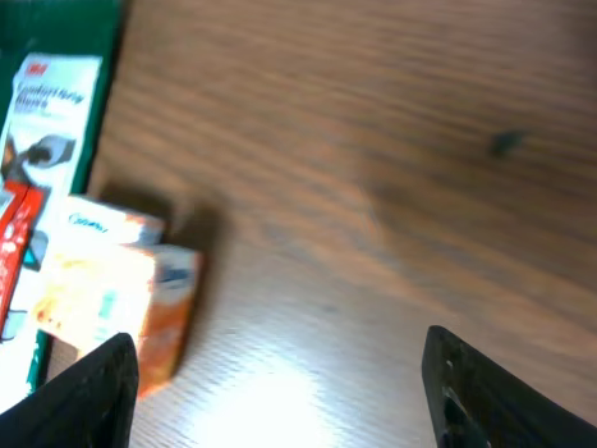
Would the left arm have the shorter reach to the package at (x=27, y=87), if arms stood at the photo's left and right edges?
1: yes
2: no
1: yes
Which direction, right or left, in the image should the orange Kleenex pack be carried to place it onto the package?
1: right
2: left
2: left
A puck slides from the orange Kleenex pack horizontally toward the left border of the image. Will it go over the image's central vertical line?
1: yes
2: no
2: no
Does a band rising from the image's bottom edge touch the package before it touches the orange Kleenex pack?
1: yes
2: no
2: no
